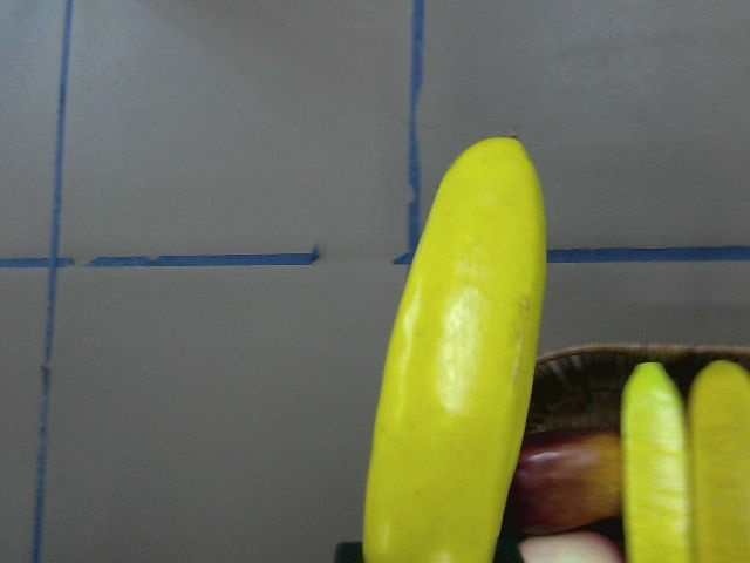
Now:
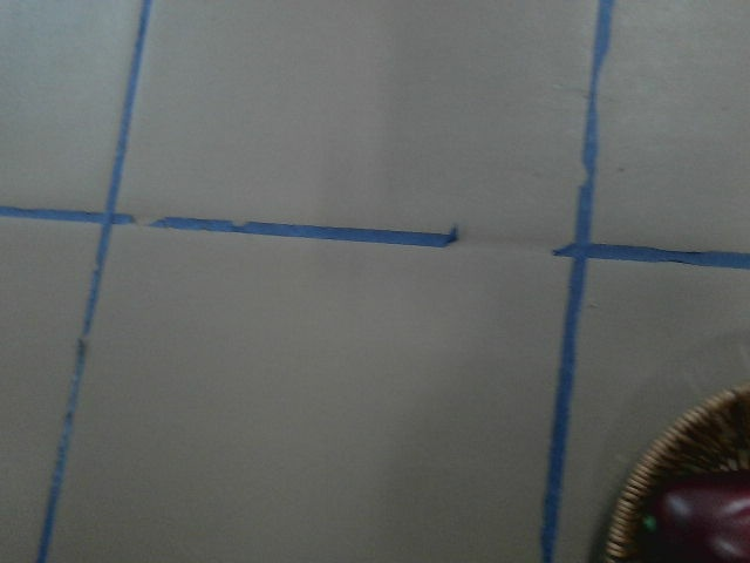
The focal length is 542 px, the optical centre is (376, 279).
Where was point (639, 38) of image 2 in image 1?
[447, 70]
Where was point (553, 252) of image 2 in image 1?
[393, 262]
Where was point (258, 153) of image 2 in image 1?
[161, 197]
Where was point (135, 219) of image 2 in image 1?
[74, 262]
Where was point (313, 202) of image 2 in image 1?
[207, 235]
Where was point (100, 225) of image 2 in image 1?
[47, 269]
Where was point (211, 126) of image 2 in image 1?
[123, 177]
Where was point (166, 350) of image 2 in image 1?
[109, 368]
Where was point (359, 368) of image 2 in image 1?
[254, 371]
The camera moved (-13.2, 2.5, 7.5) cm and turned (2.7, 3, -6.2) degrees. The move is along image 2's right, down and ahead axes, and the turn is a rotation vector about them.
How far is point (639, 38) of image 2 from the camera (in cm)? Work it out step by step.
Match in image 1: (447, 70)
Lens distortion: small
With the camera's turn undone = (447, 70) rotated by (-2.7, -3, 6.2) degrees = (438, 107)
Parallax in x = 438 - 639 = -201 px
Pixels from centre = 438 - 376 = 62 px
Depth = (focal length × move right - pixels from centre × move ahead) / parallax = (542 × (-13.2) - 62 × 7.5) / (-201) = (-7154.4 - 465) / (-201) = -7619.4 / (-201) = 37.9 cm
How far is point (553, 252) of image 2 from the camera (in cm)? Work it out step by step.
Match in image 1: (393, 262)
Lens distortion: small
With the camera's turn undone = (393, 262) rotated by (-2.7, -3, 6.2) degrees = (365, 288)
Parallax in x = 365 - 553 = -188 px
Pixels from centre = 365 - 376 = -11 px
Depth = (focal length × move right - pixels from centre × move ahead) / parallax = (542 × (-13.2) - (-11) × 7.5) / (-188) = (-7154.4 - (-82.5)) / (-188) = -7071.9 / (-188) = 37.6 cm
